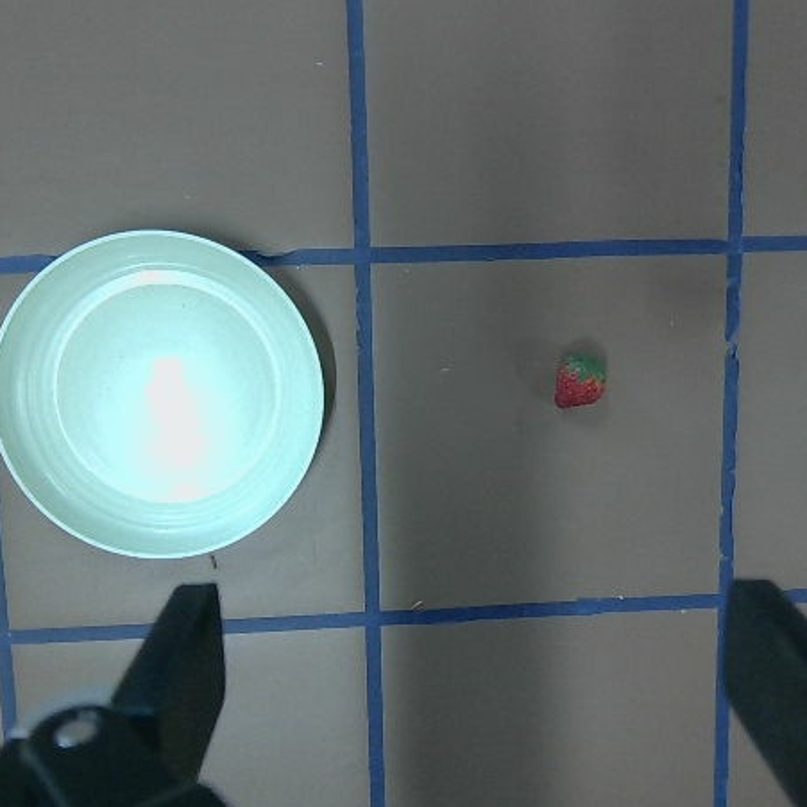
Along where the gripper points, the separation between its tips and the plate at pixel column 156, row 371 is 354 millimetres.
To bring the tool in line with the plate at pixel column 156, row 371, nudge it left.
